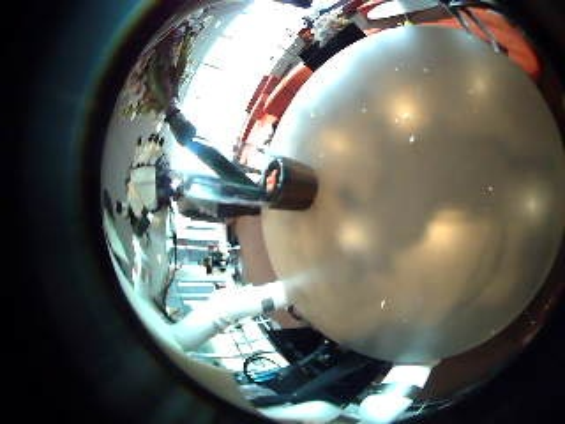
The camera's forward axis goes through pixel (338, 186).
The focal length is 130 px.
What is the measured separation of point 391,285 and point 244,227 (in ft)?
13.654

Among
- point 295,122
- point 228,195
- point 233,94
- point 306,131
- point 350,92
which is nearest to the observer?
point 228,195

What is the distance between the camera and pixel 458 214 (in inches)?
5.09

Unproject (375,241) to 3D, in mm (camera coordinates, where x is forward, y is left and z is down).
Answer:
(195, -57, 86)

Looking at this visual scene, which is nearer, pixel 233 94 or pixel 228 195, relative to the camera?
pixel 228 195

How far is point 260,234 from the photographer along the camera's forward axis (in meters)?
2.319

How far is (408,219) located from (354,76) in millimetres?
357

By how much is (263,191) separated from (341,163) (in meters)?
0.163

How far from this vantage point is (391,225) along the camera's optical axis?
0.185 meters

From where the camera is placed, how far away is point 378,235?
194mm

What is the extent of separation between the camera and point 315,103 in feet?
1.208

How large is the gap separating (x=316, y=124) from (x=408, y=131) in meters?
0.245

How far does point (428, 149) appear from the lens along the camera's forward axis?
0.165 metres

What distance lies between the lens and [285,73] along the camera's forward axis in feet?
11.732

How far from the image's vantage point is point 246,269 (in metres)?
2.846

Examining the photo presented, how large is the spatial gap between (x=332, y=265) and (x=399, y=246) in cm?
13.9

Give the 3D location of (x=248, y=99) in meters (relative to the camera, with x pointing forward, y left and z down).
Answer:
(3.543, 3.229, -3.079)

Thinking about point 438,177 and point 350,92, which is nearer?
point 438,177

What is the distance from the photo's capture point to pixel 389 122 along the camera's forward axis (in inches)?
8.22

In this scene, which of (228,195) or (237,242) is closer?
(228,195)

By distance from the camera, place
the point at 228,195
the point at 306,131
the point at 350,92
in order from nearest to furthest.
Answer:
the point at 228,195, the point at 350,92, the point at 306,131

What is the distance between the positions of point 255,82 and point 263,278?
18.959ft

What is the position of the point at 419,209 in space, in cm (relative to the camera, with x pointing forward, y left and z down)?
(16.3, -11.0, 3.1)
